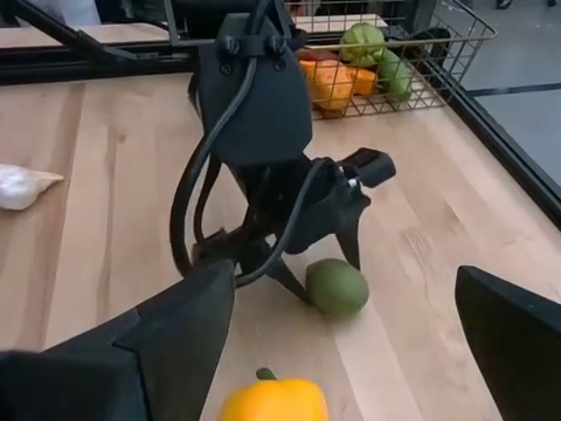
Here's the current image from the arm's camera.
**The spot at pixel (27, 343) farther than the spot at pixel (195, 393) by?**
9.7 in

**For my depth test, please say which of the spot at pixel (393, 364) and the spot at pixel (531, 99) is the farther object.**
The spot at pixel (531, 99)

**Which of these two is further from the camera: the spot at pixel (365, 250), the spot at pixel (517, 306)?**
The spot at pixel (365, 250)

**From where this photo was taken, how far away is the spot at pixel (12, 282)?**
14.4 in

